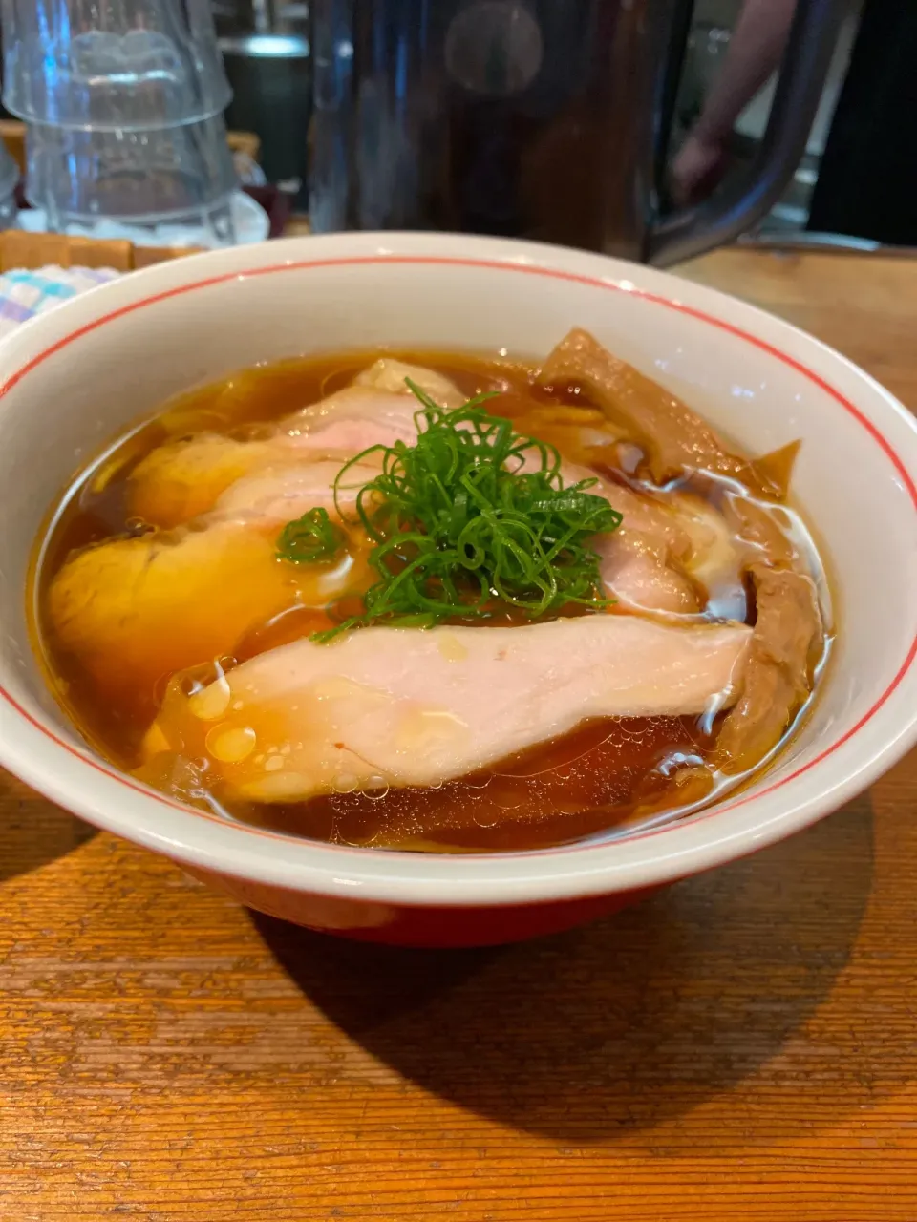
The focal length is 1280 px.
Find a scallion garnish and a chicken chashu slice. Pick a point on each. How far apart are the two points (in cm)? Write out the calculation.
Scallion garnish: pixel (468, 523), depth ≈ 25.8 cm
Chicken chashu slice: pixel (439, 698), depth ≈ 24.2 cm
Offset across the image ≈ 3.4 cm
Depth offset = 25.8 - 24.2 = 1.6 cm
Distance = √(offset across the image² + depth offset²) = √(3.4² + 1.6²) = 3.8 cm
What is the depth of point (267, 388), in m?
0.322
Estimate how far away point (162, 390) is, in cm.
30.4
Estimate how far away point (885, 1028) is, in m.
0.230
